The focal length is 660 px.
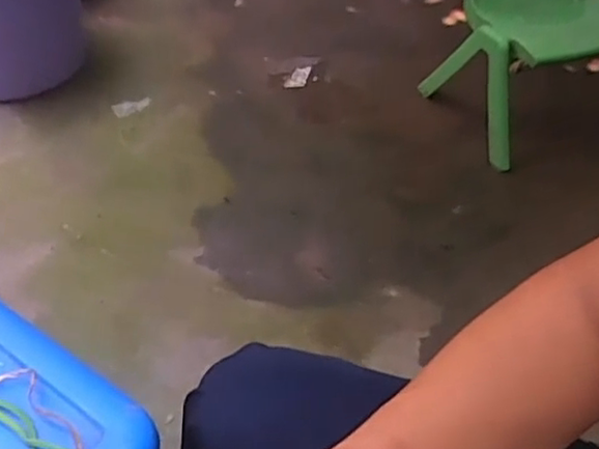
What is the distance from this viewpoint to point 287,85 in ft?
5.05

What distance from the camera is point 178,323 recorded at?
108.1cm

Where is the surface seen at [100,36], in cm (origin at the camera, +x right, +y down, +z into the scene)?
(-47.8, -45.0, 153.2)

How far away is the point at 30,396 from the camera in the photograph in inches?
19.10

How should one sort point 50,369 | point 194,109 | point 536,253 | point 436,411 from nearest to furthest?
point 436,411 < point 50,369 < point 536,253 < point 194,109

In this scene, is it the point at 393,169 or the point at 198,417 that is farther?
the point at 393,169

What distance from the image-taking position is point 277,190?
1.33 m

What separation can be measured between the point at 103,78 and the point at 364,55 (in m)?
0.65

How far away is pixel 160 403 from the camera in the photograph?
1030mm

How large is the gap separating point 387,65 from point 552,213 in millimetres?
552

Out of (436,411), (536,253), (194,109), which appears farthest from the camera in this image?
(194,109)

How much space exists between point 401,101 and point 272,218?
1.508ft

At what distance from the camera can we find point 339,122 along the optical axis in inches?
57.12

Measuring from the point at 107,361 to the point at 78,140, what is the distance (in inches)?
21.85

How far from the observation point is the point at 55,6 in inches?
55.22

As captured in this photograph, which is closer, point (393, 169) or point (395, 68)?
point (393, 169)

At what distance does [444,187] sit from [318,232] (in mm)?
280

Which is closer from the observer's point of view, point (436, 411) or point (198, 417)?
point (436, 411)

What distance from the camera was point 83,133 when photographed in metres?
1.43

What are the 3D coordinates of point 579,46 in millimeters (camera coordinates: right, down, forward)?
(499, -318, 1173)

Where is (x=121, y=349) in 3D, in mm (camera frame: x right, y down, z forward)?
(-288, 201, 1078)

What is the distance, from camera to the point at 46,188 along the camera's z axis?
1310 millimetres

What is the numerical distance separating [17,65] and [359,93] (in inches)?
31.00
